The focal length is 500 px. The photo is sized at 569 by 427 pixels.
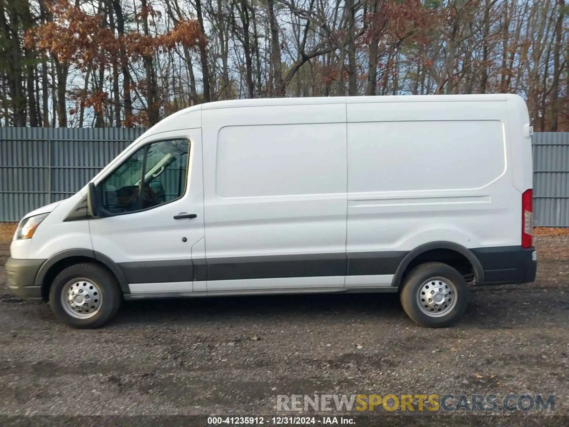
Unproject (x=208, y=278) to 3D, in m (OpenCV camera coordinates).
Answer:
(-0.78, 0.67, 5.16)

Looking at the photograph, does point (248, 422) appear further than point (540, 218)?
No

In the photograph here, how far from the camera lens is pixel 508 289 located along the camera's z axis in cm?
683

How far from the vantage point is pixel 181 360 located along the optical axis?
14.8 feet

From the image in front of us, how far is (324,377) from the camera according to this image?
13.5 feet

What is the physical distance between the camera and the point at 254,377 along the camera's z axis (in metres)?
4.15

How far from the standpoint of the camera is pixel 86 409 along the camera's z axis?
11.9 ft

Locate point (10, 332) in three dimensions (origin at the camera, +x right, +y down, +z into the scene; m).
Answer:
(-2.87, 1.25, 5.24)

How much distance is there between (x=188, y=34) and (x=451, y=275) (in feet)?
31.5

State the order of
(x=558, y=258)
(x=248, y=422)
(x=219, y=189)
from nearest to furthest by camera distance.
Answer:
(x=248, y=422) → (x=219, y=189) → (x=558, y=258)

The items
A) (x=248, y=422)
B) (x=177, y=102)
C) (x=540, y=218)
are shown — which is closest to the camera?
(x=248, y=422)

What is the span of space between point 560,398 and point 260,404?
2.25 meters

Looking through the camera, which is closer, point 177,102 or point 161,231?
point 161,231

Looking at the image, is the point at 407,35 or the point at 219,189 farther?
the point at 407,35

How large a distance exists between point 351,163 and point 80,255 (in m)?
2.91

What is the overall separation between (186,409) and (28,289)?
8.40 ft

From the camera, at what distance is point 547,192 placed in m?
11.3

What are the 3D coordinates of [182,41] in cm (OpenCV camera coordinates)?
(-253, -428, 1240)

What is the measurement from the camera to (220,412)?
359cm

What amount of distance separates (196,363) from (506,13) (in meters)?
18.2

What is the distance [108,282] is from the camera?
17.0ft

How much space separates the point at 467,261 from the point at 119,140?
9040 mm

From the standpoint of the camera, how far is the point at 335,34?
12.8 meters
